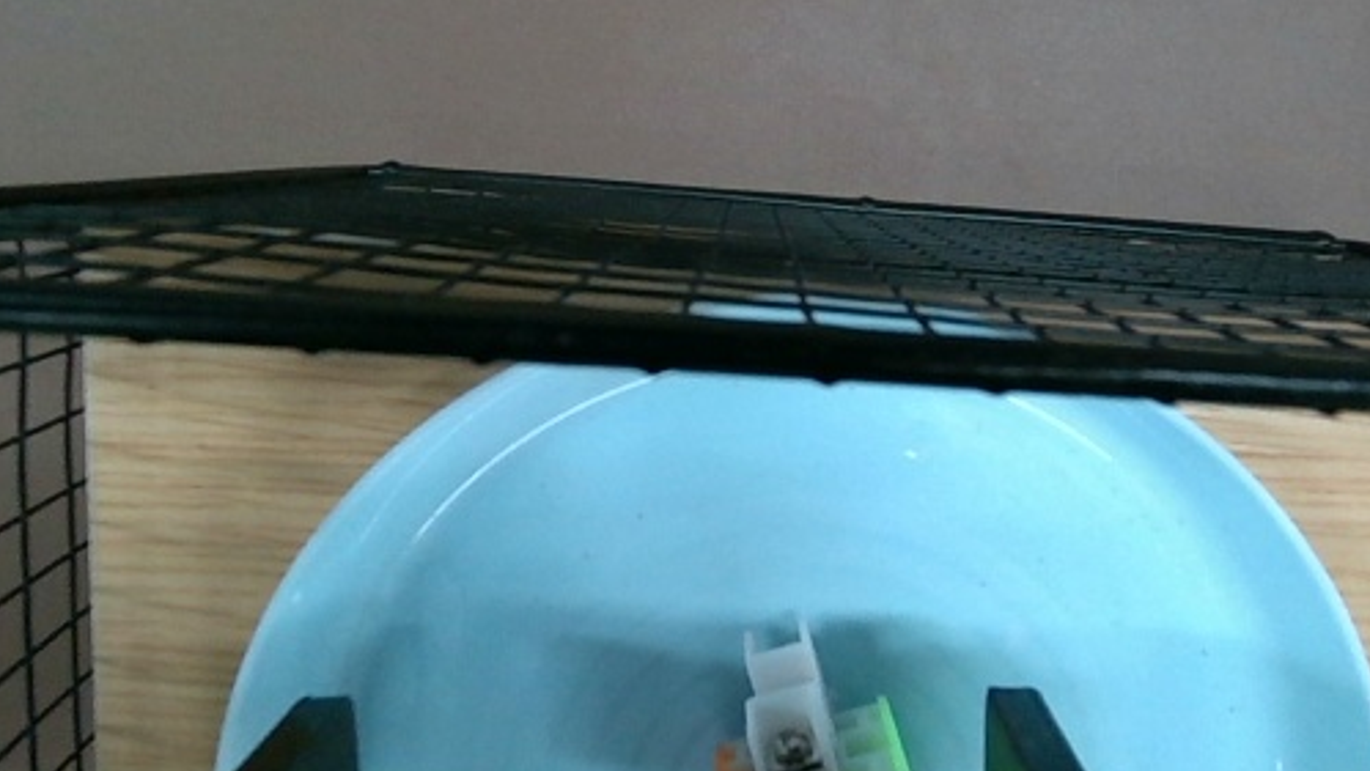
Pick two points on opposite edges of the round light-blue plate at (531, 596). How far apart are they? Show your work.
Real size ≈ 17.7 cm
Edges: (241, 667), (1361, 654)
Apparent size = √((1361 - 241)² + (667 - 654)²) = 1120 px
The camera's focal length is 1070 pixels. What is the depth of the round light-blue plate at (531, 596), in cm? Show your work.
Distance from the camera = focal length × real size / apparent size = 1070 × 17.7 / 1120 = 16.9 cm
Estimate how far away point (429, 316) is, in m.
0.089
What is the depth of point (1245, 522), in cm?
17.1
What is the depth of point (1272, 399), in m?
0.085
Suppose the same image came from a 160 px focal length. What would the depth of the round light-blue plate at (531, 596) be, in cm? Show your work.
Distance from the camera = focal length × real size / apparent size = 160 × 17.7 / 1120 = 2.5 cm
